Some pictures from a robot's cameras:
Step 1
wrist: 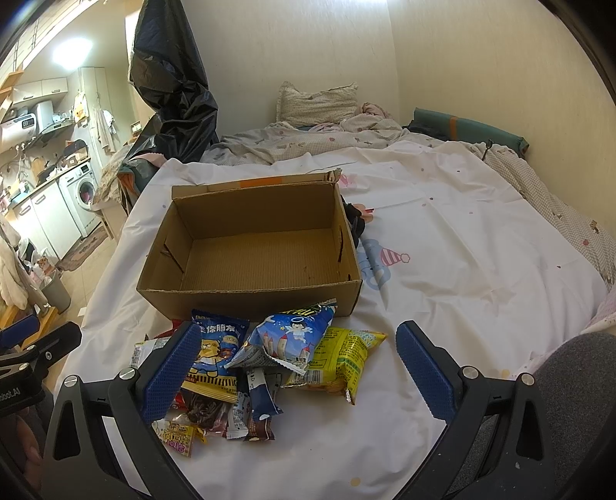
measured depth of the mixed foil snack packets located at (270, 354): 21.0 centimeters
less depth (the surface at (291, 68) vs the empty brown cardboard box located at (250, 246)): The empty brown cardboard box located at (250, 246)
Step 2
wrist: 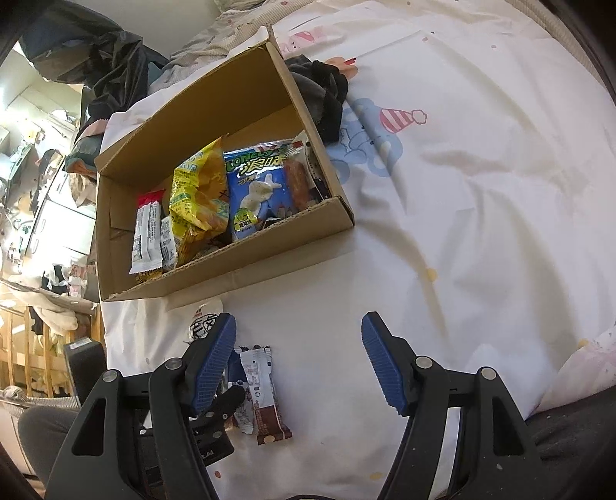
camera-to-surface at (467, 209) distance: 15.9 centimeters
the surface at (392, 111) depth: 21.2 centimeters
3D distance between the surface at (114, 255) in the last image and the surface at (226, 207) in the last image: 18.3 centimeters
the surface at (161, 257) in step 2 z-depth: 22.5 centimeters
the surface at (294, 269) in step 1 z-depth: 38.0 centimeters
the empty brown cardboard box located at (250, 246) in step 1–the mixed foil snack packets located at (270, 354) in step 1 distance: 24.0 centimeters
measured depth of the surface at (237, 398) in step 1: 21.0 centimeters
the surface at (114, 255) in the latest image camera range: 24.0 centimeters
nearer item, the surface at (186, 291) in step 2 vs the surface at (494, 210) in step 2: The surface at (494, 210) in step 2
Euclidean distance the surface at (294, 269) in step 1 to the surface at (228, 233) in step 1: 14.8 centimeters
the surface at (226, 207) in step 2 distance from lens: 20.1 centimeters
